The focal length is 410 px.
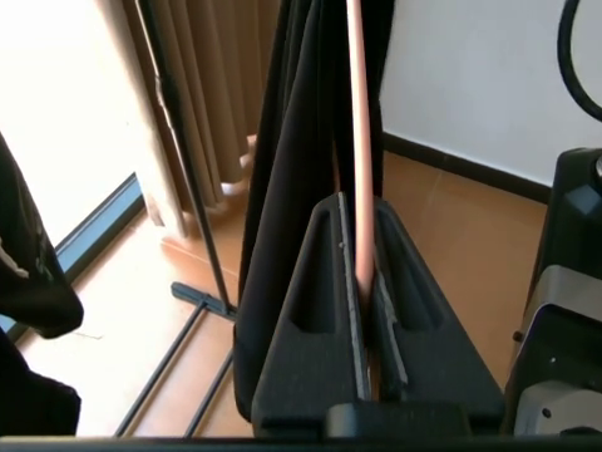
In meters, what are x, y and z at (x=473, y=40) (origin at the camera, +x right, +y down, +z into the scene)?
(0.572, -0.615, 1.312)

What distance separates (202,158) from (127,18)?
459mm

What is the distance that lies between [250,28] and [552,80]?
98.5 cm

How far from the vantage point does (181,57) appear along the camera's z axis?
3.360 ft

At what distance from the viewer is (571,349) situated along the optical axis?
381mm

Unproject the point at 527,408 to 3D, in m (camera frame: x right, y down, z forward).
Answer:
(0.202, 0.163, 0.349)

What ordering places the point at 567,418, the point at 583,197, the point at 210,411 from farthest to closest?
the point at 210,411
the point at 583,197
the point at 567,418

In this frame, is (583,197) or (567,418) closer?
(567,418)

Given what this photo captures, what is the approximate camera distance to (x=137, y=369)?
3.884 feet

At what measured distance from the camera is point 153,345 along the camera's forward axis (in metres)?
1.23

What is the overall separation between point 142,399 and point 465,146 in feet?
4.68

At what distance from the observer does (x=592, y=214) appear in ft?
1.47

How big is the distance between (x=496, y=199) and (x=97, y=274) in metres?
1.50

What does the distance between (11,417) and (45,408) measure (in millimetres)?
48

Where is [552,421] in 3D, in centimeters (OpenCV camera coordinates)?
(21.6, 16.8, 33.5)

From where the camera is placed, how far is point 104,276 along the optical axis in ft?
4.50

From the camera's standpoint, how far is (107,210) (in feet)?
4.79

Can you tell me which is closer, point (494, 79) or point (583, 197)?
point (583, 197)

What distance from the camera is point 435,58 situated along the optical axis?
141.6 cm

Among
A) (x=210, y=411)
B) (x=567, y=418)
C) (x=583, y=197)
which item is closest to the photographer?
(x=567, y=418)

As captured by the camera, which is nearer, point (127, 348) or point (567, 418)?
point (567, 418)

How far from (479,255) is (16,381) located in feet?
4.47

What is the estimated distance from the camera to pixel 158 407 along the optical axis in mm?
1120
